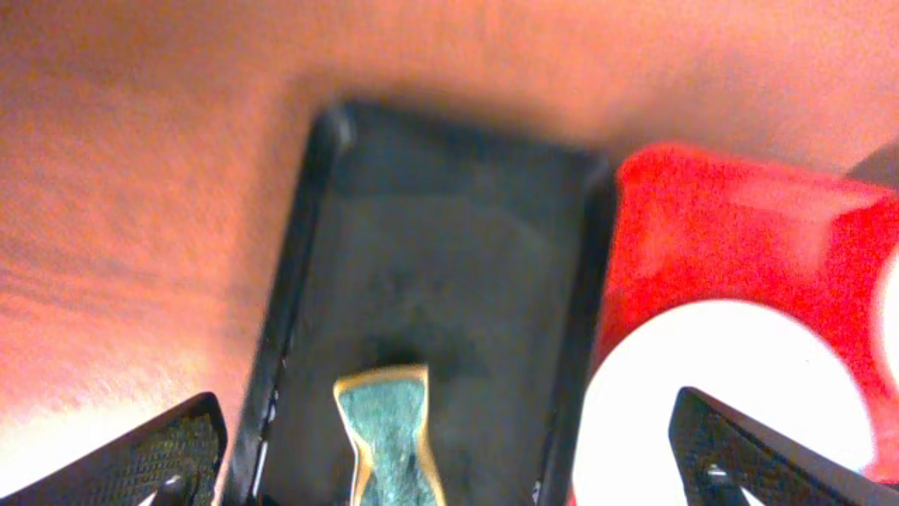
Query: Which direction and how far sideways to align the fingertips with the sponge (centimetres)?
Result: 4.1 cm to the left
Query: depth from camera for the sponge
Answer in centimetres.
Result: about 26.2 cm
